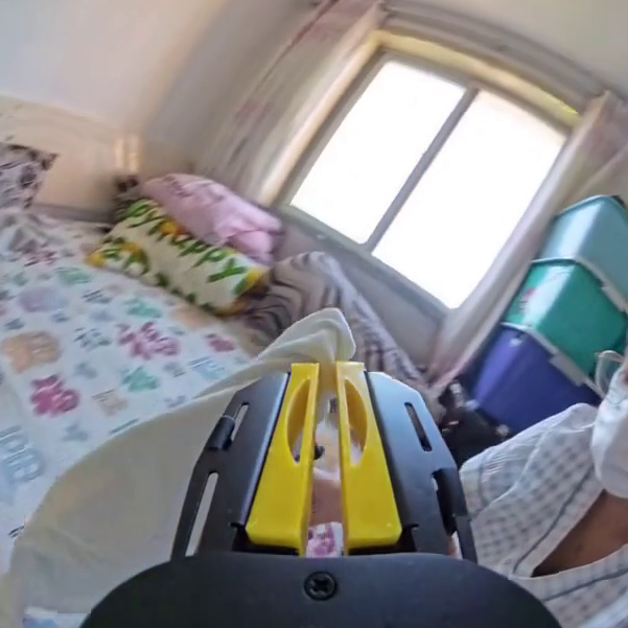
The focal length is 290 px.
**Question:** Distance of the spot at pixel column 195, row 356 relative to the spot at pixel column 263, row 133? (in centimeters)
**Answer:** Straight line: 163.7 cm.

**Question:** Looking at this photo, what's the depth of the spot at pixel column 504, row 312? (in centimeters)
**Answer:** 116.1 cm from the camera.

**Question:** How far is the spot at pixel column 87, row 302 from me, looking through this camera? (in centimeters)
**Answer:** 94.8 cm from the camera.

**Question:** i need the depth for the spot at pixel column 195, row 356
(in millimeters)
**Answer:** It's roughly 1042 mm from the lens.

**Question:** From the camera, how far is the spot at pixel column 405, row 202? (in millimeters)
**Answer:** Maybe 1790 mm.

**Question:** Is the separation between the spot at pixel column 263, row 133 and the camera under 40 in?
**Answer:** No.

